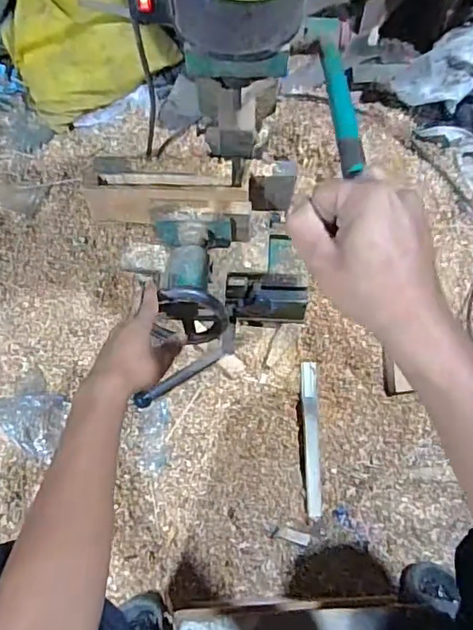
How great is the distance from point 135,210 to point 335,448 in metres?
0.496

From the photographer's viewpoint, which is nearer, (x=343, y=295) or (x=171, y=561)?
(x=343, y=295)

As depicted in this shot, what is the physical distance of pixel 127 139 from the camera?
3.637 ft

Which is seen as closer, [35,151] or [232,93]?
[232,93]

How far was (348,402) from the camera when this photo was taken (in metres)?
0.896

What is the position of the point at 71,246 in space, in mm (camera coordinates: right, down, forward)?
(-303, -121, 985)

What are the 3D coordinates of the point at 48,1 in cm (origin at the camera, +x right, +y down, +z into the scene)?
(-38.0, -62.6, 111.7)

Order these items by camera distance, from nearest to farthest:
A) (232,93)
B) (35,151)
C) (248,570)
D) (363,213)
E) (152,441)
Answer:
1. (363,213)
2. (232,93)
3. (248,570)
4. (152,441)
5. (35,151)

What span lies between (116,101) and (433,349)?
1.034 m

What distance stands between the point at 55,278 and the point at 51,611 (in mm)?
705

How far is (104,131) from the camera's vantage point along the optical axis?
3.717 feet

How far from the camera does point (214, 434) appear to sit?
0.884 m

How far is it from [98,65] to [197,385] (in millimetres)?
657

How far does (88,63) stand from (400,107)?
60.0 centimetres

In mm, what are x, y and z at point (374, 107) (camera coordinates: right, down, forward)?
(262, -391, 1055)

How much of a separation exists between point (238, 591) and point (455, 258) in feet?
2.225

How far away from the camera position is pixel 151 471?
0.874m

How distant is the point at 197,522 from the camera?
32.51 inches

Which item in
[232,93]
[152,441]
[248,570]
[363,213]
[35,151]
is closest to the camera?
[363,213]

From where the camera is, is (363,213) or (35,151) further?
(35,151)

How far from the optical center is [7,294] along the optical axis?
3.218 ft

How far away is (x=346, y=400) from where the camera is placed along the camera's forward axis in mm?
896

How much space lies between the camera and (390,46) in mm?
1264
